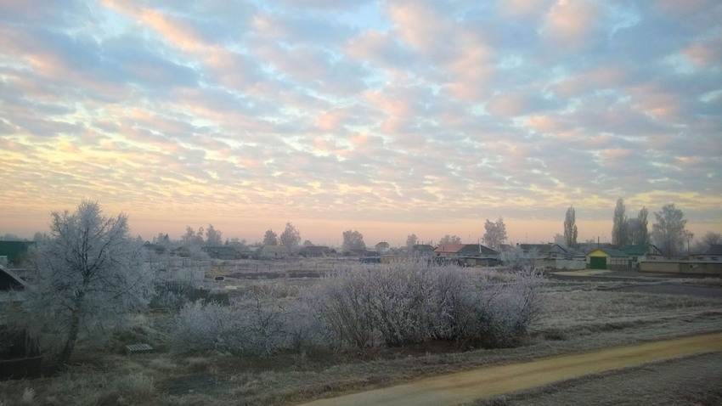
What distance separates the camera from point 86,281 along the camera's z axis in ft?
43.0

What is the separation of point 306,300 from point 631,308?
1940 cm

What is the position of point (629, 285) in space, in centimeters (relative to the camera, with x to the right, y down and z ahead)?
(2360, 727, 4250)

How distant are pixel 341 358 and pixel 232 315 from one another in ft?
12.2

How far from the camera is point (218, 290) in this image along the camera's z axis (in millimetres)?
29609

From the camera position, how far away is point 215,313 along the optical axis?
13.6 metres

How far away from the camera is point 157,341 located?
15992mm

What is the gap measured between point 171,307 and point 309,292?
49.7 ft

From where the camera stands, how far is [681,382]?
362 inches

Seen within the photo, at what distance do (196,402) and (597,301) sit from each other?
91.3 ft

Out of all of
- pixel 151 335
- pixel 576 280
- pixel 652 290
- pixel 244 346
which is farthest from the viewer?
pixel 576 280

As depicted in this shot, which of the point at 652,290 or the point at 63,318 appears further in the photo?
the point at 652,290

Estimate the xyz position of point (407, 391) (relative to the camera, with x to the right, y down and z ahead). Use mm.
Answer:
(813, 3318, 8500)

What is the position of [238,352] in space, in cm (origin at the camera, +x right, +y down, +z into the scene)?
(-314, 383, 1238)

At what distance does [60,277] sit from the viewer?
12.8m

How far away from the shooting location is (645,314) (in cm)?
2080

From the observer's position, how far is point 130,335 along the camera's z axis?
16297 millimetres

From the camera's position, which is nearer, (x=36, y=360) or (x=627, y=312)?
(x=36, y=360)

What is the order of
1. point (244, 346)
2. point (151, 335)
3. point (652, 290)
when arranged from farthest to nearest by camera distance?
point (652, 290)
point (151, 335)
point (244, 346)

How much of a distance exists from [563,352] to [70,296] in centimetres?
1281

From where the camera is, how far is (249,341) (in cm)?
1229

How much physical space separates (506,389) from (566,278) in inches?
2038

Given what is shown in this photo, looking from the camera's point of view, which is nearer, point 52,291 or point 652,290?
point 52,291
